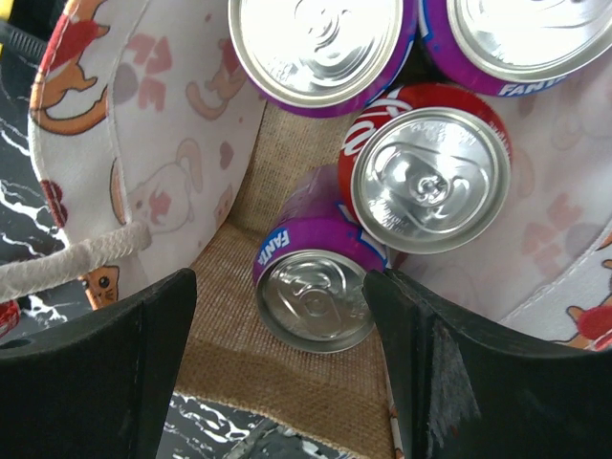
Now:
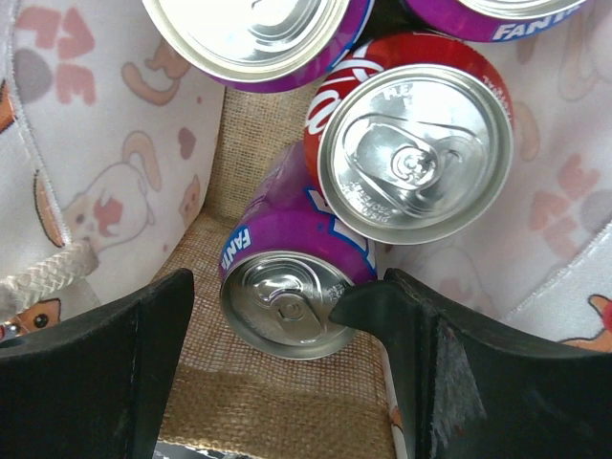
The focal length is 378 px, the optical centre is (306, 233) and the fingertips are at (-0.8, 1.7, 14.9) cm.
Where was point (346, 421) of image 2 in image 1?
[353, 407]
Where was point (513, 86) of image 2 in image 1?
[514, 134]
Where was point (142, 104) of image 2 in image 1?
[196, 117]
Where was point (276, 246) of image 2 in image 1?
[312, 247]
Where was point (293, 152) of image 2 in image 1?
[319, 173]
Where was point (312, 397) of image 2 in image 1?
[323, 383]
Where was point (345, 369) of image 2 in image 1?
[352, 366]
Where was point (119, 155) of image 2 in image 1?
[173, 156]
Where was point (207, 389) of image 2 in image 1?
[233, 363]
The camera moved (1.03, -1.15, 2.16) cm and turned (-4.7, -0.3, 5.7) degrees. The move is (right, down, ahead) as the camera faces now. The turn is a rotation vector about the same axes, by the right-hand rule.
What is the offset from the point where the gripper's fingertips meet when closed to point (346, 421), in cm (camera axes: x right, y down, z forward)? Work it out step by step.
Same point in image 1: (353, 407)
Lens distortion: small
Without the rotation = (353, 407) rotated by (4.7, 0.3, -5.7) degrees = (368, 366)
Shift in y = 366 - 421 = -55 px
Pixels from centre = 366 - 233 = 133 px
Depth = (focal length * move down - pixels from centre * move ahead) / shift = (378 * (-1.15) - 133 * 2.16) / (-55) = (-434.7 - 287.28) / (-55) = -721.98 / (-55) = 13.1 cm
Right of the camera = (x - centre x) * depth / focal length = (346 - 306) * 13.1 / 378 = 1.4 cm
Down from the camera = (y - centre y) * depth / focal length = (421 - 233) * 13.1 / 378 = 6.5 cm
Offset = (right, down, depth) - fingertips = (1.4, 6.5, 13.1) - (-0.8, 1.7, 14.9) = (2.2, 4.8, -1.8) cm
Between the fingers? maybe
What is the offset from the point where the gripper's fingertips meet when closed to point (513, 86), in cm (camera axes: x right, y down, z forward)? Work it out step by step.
Same point in image 1: (514, 134)
Lens distortion: small
Without the rotation = (514, 134) rotated by (4.7, 0.3, -5.7) degrees = (510, 79)
Shift in y = 79 - 86 = -7 px, too small to triangulate
Depth by eye: about 16.0 cm
Right of the camera: about 8.9 cm
Down from the camera: about -6.3 cm
Offset = (right, down, depth) - fingertips = (8.9, -6.3, 16.0) - (-0.8, 1.7, 14.9) = (9.7, -8.0, 1.1) cm
Between the fingers? no
